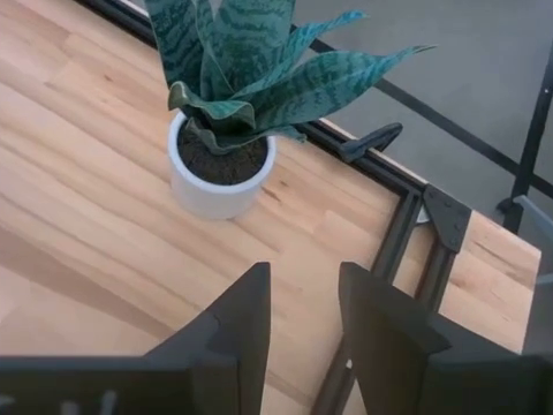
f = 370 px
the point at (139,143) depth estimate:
38.8 centimeters
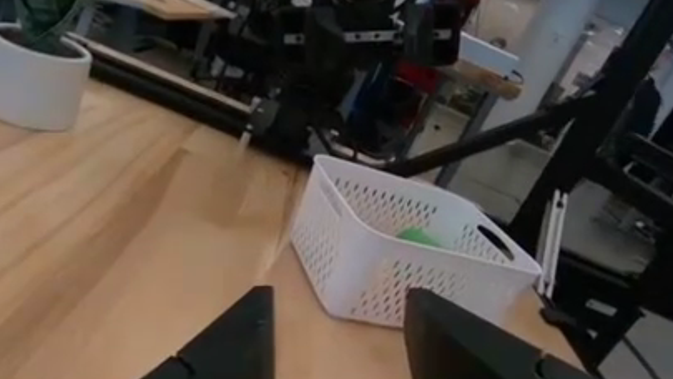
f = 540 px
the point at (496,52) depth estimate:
247.2 centimeters
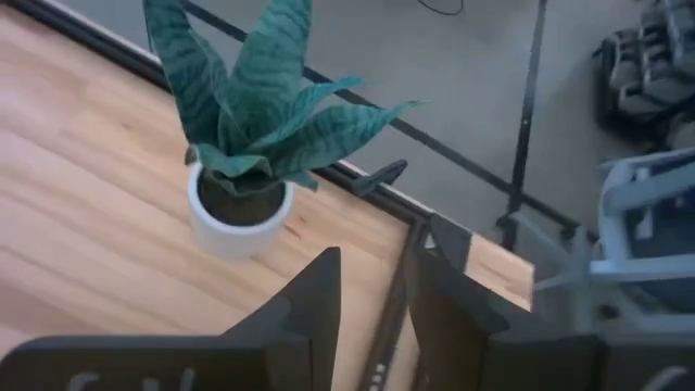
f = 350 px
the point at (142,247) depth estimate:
34.3 centimeters
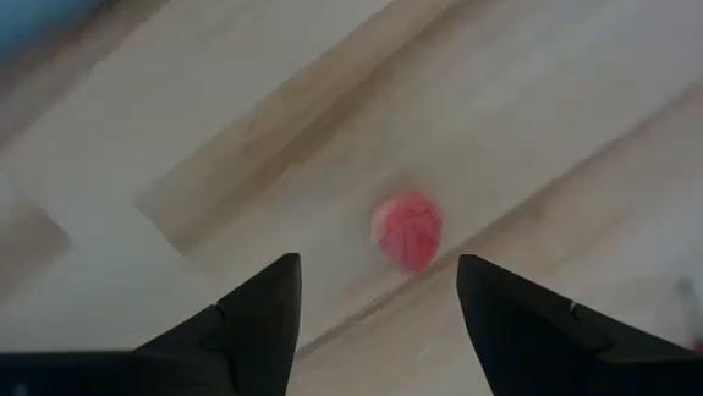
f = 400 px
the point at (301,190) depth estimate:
15.4 centimeters
